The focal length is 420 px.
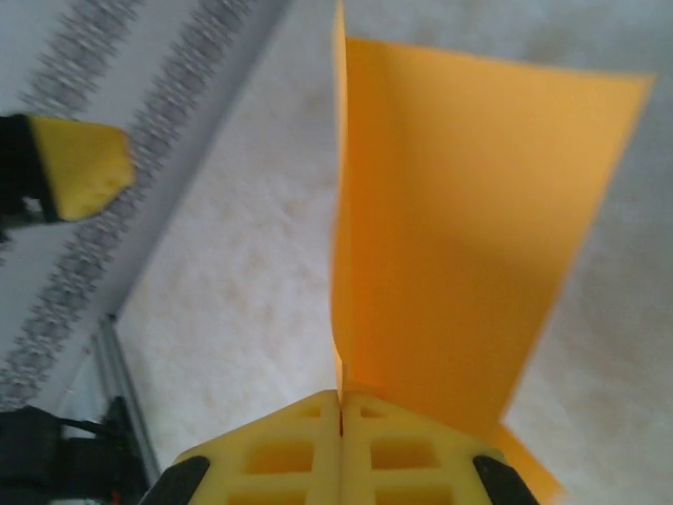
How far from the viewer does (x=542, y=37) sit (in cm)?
30.0

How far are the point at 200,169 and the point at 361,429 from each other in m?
0.654

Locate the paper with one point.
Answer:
(463,233)

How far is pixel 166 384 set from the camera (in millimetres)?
488

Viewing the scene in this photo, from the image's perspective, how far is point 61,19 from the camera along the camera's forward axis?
0.555 meters

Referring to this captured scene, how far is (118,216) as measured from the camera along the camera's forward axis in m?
0.677

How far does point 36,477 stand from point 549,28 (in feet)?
1.922

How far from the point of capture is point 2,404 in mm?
676

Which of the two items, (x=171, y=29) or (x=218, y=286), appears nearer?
(x=218, y=286)

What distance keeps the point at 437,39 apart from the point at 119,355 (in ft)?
1.947

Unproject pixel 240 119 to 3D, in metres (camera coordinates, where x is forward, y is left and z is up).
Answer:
(0.626, 0.146, 0.209)

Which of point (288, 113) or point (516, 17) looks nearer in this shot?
point (516, 17)

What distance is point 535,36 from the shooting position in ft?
0.997

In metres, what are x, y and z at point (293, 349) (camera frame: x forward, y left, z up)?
(0.361, 0.037, -0.081)

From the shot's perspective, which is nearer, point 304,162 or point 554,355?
point 554,355

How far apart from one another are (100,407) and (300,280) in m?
0.412

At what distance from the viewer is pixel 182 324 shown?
517 millimetres

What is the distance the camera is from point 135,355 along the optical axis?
1.902 ft
